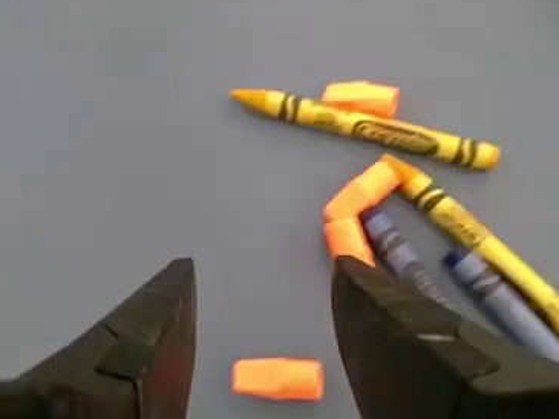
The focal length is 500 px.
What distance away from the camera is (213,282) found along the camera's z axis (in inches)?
6.16

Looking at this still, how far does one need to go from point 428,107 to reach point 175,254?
0.344ft

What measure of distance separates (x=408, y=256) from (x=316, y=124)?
0.054 meters

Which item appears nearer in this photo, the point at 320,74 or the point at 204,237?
the point at 204,237

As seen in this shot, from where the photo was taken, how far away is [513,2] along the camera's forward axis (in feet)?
0.685

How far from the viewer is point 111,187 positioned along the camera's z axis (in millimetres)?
165

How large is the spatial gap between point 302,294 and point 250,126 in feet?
0.205

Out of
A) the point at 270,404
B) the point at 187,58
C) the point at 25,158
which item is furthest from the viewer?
the point at 187,58

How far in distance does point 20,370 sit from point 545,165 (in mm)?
184

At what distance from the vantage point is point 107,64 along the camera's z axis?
0.600 ft

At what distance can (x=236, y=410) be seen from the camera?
5.65 inches

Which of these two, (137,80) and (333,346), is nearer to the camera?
(333,346)

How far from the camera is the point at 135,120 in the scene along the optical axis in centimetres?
17.5

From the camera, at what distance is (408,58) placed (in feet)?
0.639

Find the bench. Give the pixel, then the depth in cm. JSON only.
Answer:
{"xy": [2, 68], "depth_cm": 17.9}

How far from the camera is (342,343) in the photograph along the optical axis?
0.336ft

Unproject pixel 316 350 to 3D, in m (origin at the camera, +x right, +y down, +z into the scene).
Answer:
(0.011, 0.042, 0.152)

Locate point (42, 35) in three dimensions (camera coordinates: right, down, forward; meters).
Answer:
(-0.094, -0.069, 0.186)
